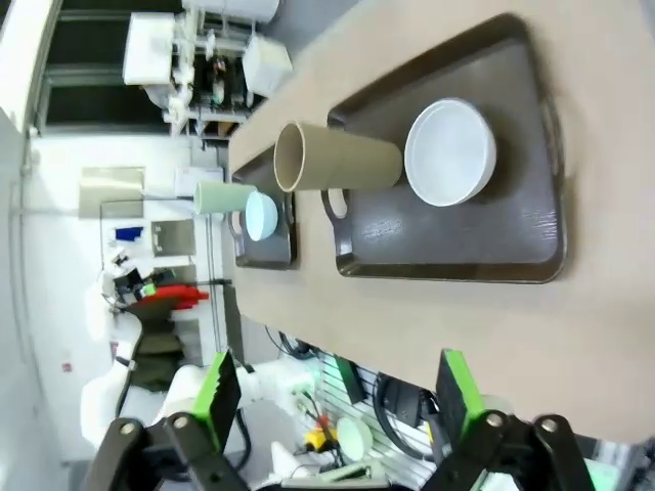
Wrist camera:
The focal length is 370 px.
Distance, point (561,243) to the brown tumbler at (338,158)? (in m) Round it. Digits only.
0.3
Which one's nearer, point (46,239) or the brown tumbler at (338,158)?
brown tumbler at (338,158)
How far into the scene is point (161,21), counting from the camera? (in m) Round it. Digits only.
2.7
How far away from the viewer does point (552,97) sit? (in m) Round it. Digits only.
0.3
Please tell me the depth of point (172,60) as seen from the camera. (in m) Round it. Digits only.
2.9
